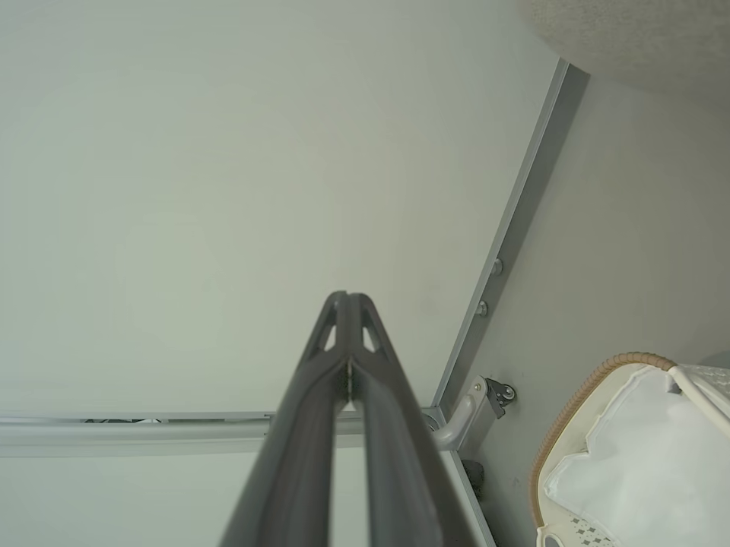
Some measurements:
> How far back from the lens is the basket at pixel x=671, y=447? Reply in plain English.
In camera coordinates, the basket at pixel x=671, y=447 has a depth of 0.423 meters.
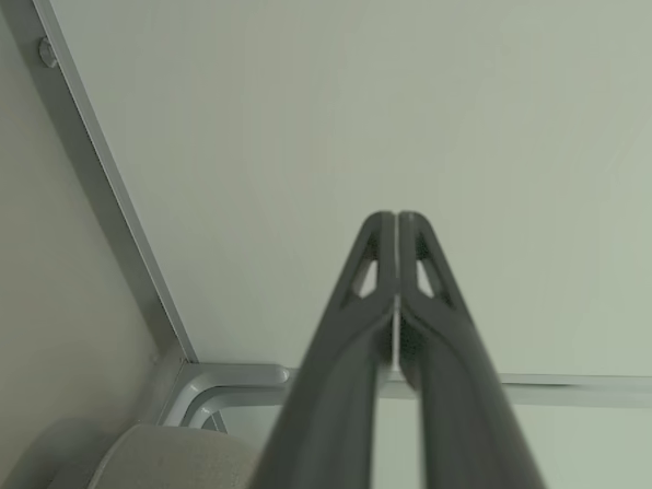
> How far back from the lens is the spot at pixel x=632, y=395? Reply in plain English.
In camera coordinates, the spot at pixel x=632, y=395 has a depth of 0.835 meters.
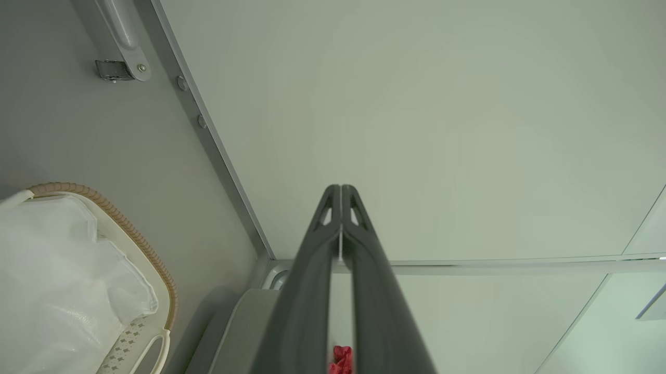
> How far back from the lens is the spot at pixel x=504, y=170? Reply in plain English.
In camera coordinates, the spot at pixel x=504, y=170 has a depth of 0.611 meters.
